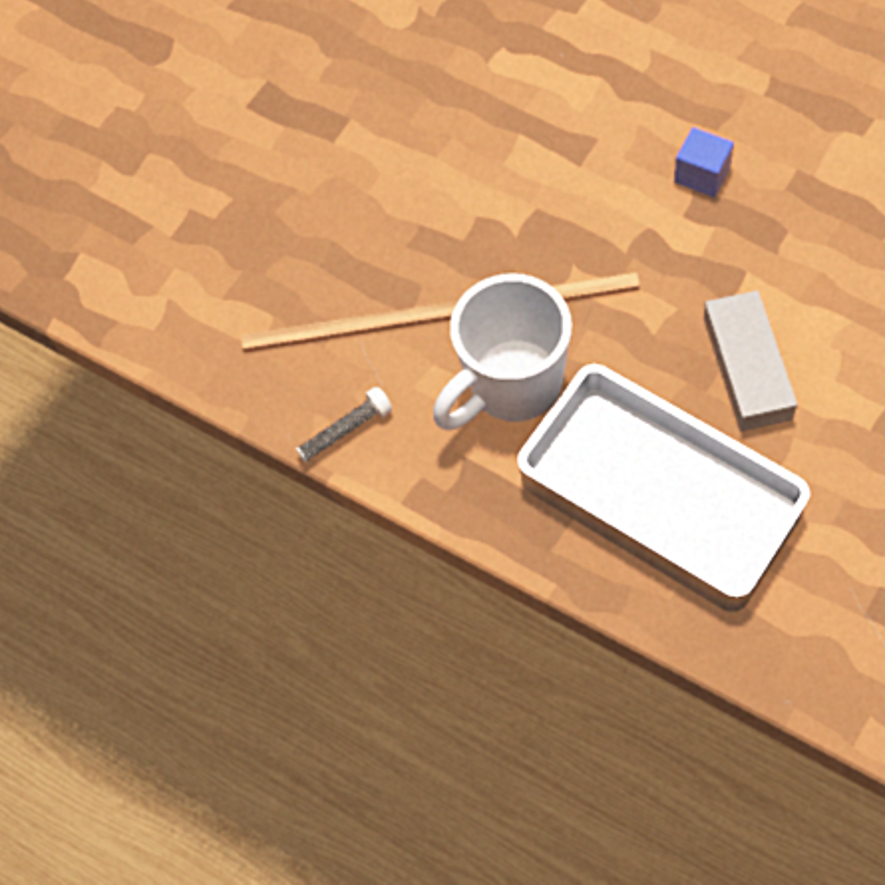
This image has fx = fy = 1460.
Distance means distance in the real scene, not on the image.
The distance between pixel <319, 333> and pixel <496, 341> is 12 cm.
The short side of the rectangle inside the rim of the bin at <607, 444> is 8 cm.
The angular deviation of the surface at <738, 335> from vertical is 90 deg.
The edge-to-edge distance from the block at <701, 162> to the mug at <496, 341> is 15 cm.
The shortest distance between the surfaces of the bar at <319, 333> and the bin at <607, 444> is 7 cm.
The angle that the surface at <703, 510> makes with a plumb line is 90 deg.
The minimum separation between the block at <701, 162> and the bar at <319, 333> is 8 cm.
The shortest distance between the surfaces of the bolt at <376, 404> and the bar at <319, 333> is 5 cm.
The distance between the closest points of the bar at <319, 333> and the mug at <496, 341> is 2 cm.
